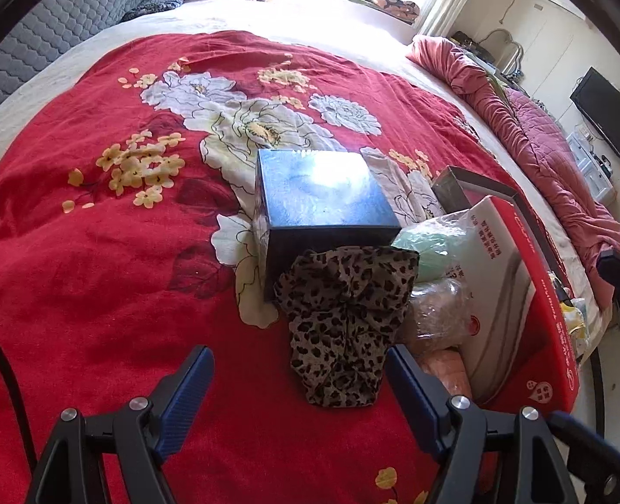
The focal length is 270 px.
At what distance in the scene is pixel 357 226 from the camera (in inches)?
5.37

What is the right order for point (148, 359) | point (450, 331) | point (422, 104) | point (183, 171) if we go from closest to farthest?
point (148, 359) → point (450, 331) → point (183, 171) → point (422, 104)

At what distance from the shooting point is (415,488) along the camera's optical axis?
11.8 centimetres

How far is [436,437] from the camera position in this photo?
5.8cm

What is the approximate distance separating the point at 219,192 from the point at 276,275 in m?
0.098

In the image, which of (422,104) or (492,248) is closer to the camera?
(492,248)

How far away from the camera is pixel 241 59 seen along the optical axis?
0.352 metres

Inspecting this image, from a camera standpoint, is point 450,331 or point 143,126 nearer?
point 450,331

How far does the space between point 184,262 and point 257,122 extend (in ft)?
0.606

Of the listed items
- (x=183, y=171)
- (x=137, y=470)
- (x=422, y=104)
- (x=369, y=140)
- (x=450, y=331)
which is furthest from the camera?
(x=422, y=104)

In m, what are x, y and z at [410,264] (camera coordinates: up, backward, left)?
(-0.007, -0.154, -0.061)

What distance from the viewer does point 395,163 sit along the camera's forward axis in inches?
11.07

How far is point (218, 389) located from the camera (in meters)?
0.131

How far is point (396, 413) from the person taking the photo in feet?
0.475

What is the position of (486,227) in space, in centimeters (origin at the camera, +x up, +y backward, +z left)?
(2.1, -16.6, -13.0)

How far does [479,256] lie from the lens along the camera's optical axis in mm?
170

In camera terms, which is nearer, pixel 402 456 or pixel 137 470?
pixel 137 470

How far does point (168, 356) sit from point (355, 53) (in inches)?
32.13

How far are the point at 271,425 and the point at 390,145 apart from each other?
334 mm

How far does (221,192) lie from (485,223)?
207 mm

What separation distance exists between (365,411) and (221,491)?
99 millimetres

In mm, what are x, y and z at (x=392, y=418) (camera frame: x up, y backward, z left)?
(-106, -142, -55)

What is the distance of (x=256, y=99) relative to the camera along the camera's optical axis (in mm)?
292
